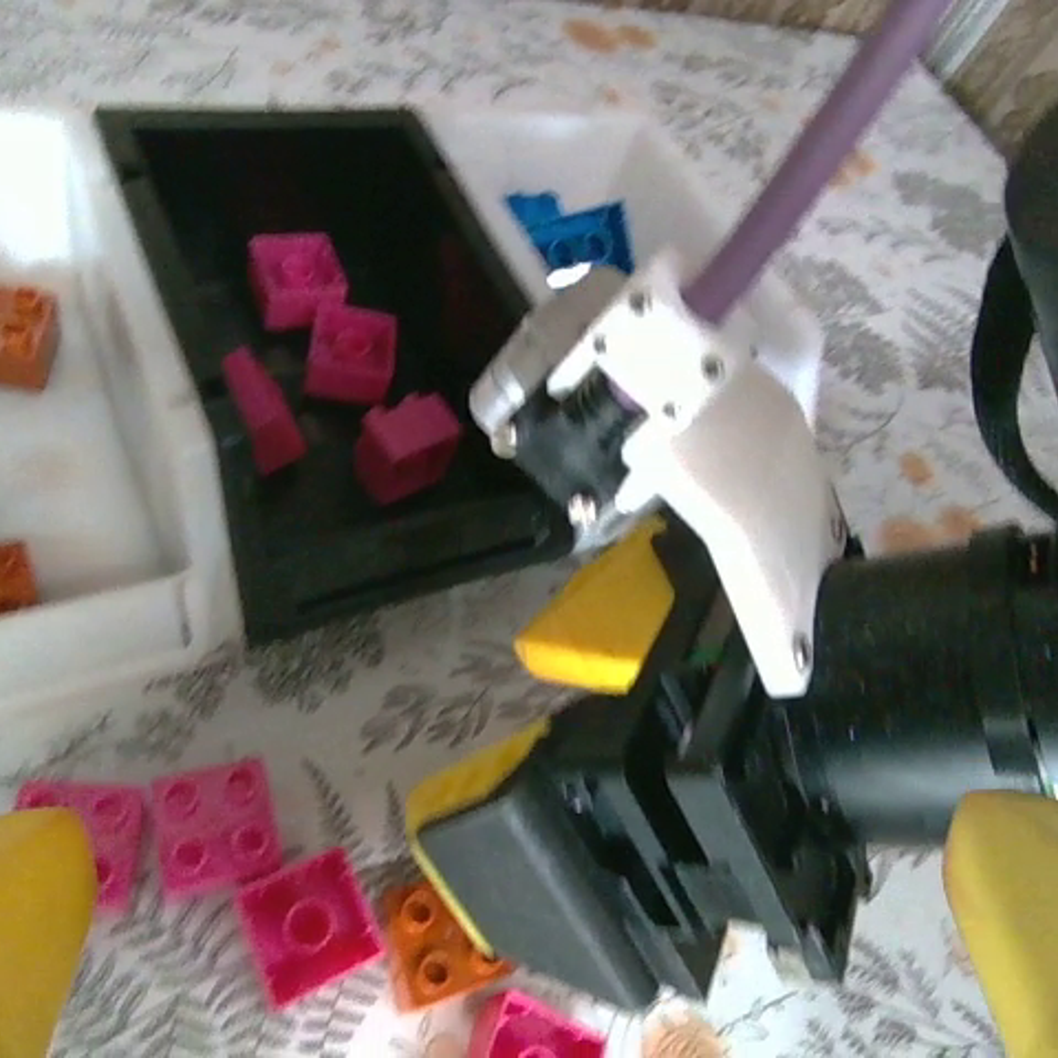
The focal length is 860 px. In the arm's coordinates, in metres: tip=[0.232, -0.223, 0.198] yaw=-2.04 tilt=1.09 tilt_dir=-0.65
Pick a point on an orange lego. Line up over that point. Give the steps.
Orange lego: at (439, 946)
Where the gripper would land: (303, 1014)
Error right in the image ≈ 0.033 m
Error up in the image ≈ 0.016 m
Image right, in the arm's axes = (cos(yaw), sin(yaw)) = (cos(-2.04), sin(-2.04)) = (-0.452, -0.892)
Image up, in the arm's axes = (-sin(yaw), cos(yaw)) = (0.892, -0.452)
Move = error right × image right + error up × image up = 0.033 × (-0.452, -0.892) + 0.016 × (0.892, -0.452) = (-0.001, -0.037) m
Goal = tip + move = (0.232, -0.223) + (-0.001, -0.037) = (0.231, -0.260) m
Length of the move = √((-0.001)² + (-0.037)²) = 0.037 m
Lined up already (within 0.02 m)? 0.037 ≥ 0.02, so no
